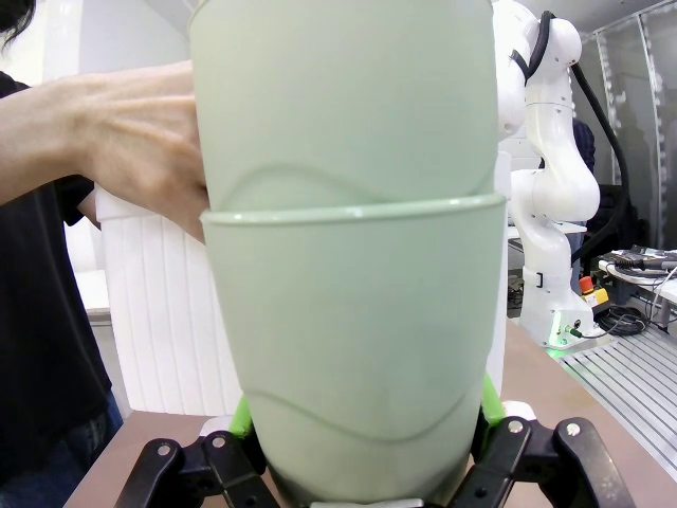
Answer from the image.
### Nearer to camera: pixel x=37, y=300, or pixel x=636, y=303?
For pixel x=37, y=300 versus pixel x=636, y=303, closer to the camera is pixel x=37, y=300.

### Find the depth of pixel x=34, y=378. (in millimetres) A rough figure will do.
Pixel x=34, y=378 lies at roughly 396 mm from the camera.

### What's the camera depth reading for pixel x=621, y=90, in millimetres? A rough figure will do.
The picture puts pixel x=621, y=90 at a depth of 2761 mm.

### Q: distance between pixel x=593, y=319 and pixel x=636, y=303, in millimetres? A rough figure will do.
Between pixel x=593, y=319 and pixel x=636, y=303, the distance is 234 mm.

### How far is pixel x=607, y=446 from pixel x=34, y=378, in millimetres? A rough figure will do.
Pixel x=34, y=378 lies at a distance from pixel x=607, y=446 of about 715 mm.

